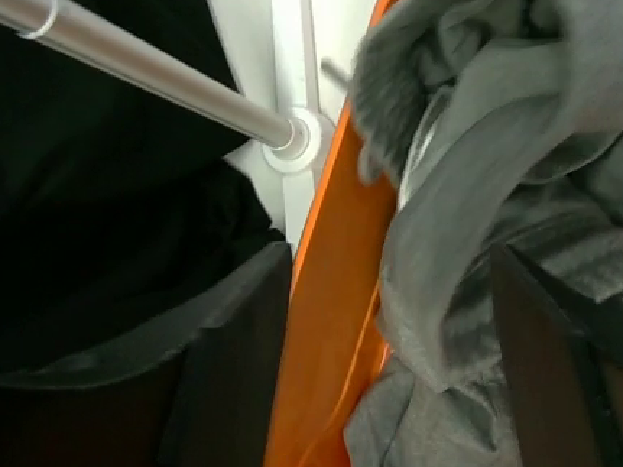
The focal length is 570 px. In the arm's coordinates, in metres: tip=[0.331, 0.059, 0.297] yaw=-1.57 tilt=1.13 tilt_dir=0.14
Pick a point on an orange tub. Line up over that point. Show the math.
Orange tub: pixel (318, 337)
Where the gripper would land: (503, 294)
Error right in the image ≈ -0.094 m
Error up in the image ≈ -0.025 m
Image right, in the arm's axes = (cos(yaw), sin(yaw)) = (cos(-1.57), sin(-1.57)) = (0.001, -1.000)
Image up, in the arm's axes = (-sin(yaw), cos(yaw)) = (1.000, 0.001)
Move = error right * image right + error up * image up = -0.094 * (0.001, -1.000) + (-0.025) * (1.000, 0.001) = (-0.025, 0.094) m
New position = tip + move = (0.331, 0.059) + (-0.025, 0.094) = (0.306, 0.153) m
Distance to move = sqrt((-0.025)^2 + 0.094^2) = 0.097 m
Lined up before moving (within 0.02 m)? 0.097 >= 0.02, so no
